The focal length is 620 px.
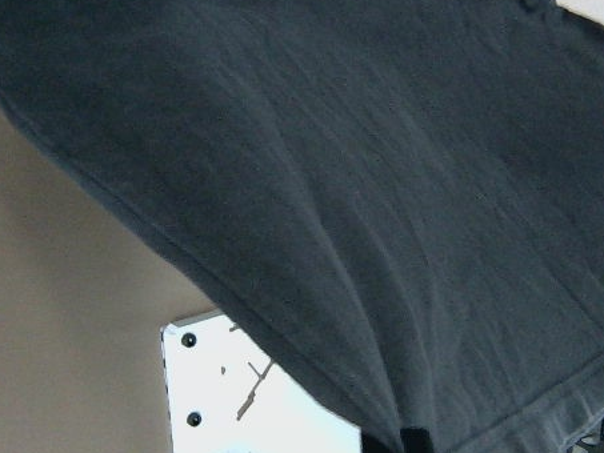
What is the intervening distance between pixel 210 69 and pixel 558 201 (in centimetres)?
24.6

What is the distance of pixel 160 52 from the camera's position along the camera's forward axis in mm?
209

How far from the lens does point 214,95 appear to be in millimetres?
211

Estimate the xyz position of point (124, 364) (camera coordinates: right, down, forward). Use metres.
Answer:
(-0.104, 0.081, 0.371)

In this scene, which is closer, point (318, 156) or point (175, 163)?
point (175, 163)

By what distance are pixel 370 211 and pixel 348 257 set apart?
0.034 m

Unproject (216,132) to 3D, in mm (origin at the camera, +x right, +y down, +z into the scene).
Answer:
(-28, -31, 205)

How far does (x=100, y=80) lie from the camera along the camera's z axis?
202 mm

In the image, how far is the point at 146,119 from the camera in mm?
199

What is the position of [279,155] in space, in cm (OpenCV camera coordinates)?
(-0.8, -2.5, 22.1)

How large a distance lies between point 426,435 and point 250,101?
13.4 cm

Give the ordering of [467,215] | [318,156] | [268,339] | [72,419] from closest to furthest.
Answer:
[268,339], [318,156], [467,215], [72,419]

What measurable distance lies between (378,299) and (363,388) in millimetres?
77

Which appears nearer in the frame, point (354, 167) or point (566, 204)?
point (354, 167)

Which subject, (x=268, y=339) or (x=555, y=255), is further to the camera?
(x=555, y=255)

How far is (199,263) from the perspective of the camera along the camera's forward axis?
18.5 cm

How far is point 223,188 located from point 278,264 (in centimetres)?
3.1

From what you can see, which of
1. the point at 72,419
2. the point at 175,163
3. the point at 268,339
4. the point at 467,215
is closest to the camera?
the point at 268,339

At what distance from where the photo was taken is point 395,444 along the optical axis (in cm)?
13.8

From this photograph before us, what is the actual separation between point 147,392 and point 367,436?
26.7cm

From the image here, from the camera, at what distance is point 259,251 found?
18.9cm

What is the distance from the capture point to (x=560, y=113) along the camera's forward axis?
40.4cm

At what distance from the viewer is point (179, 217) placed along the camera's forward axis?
0.623 feet
